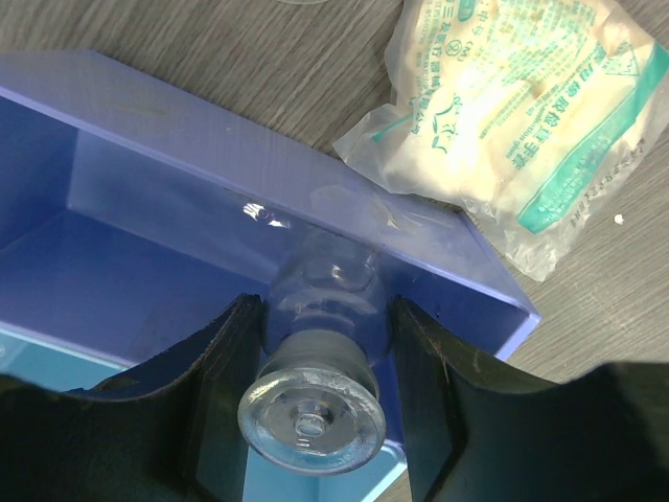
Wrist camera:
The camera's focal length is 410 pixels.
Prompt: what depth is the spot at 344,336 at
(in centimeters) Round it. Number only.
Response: 12

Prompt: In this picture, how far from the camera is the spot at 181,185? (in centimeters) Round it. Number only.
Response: 18

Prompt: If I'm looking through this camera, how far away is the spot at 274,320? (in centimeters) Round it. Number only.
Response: 13

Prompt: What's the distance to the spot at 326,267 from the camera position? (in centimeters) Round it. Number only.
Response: 13

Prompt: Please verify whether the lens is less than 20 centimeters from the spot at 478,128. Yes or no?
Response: yes

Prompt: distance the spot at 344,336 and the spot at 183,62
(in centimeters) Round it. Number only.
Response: 12

